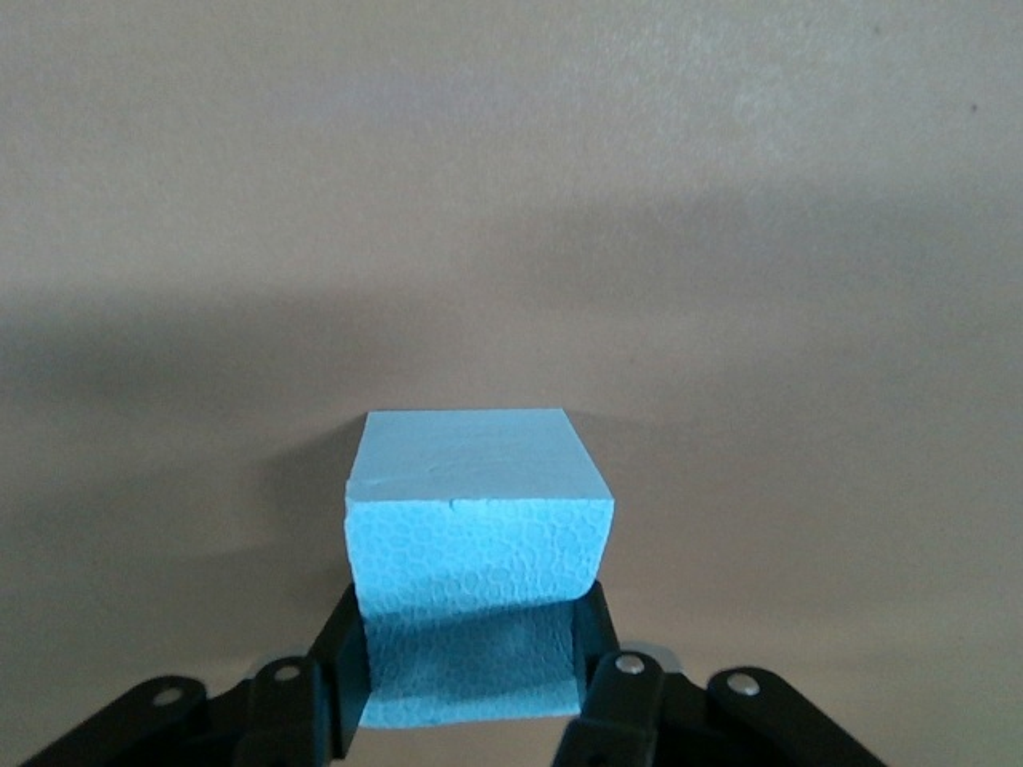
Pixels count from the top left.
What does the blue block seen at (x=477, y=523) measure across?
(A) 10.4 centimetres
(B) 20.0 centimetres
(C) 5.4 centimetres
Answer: (C) 5.4 centimetres
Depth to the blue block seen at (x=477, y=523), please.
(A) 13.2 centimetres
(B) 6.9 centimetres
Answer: (A) 13.2 centimetres
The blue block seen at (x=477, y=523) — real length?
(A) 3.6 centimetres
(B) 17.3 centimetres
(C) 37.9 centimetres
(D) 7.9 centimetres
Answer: (D) 7.9 centimetres
